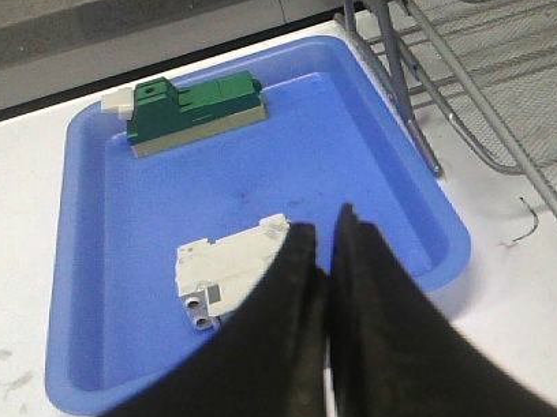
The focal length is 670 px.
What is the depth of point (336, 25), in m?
0.706
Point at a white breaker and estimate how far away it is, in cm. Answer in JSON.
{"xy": [217, 271], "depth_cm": 41.0}
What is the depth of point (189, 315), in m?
0.411
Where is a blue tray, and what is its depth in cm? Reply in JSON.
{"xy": [329, 147], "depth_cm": 54.0}
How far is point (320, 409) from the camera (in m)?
0.078
